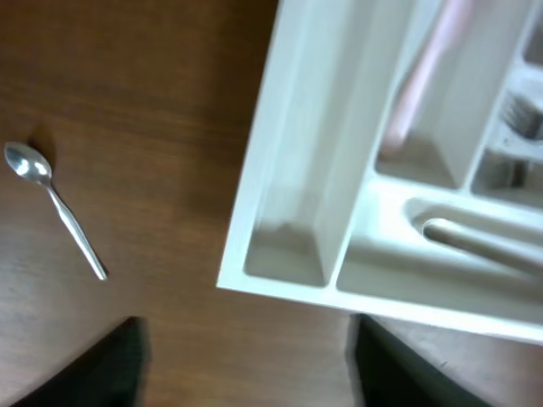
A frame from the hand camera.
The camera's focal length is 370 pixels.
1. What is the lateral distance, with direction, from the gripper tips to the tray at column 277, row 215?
right: 2.4 cm
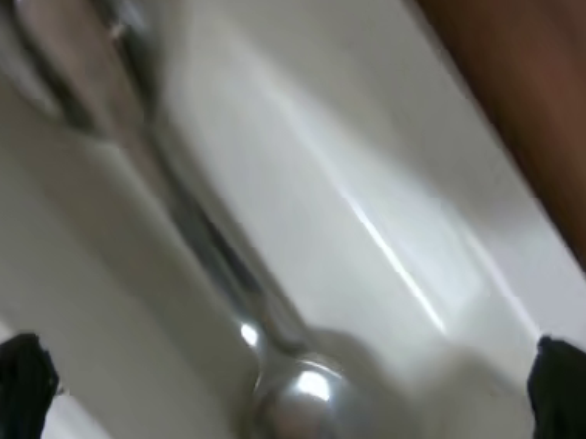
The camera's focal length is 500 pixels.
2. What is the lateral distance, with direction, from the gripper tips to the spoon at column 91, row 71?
left: 5.9 cm
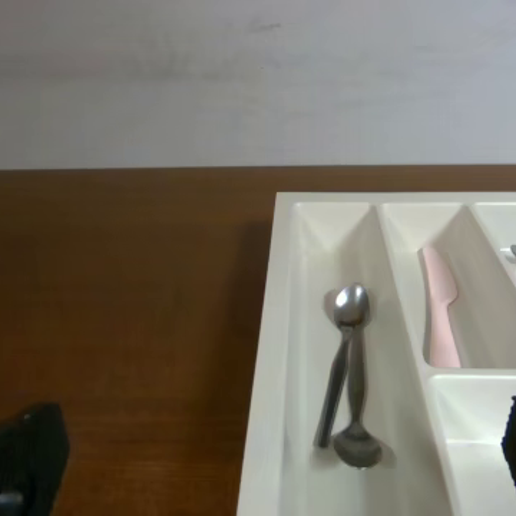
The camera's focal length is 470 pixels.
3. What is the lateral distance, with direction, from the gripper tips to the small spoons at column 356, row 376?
right: 4.5 cm
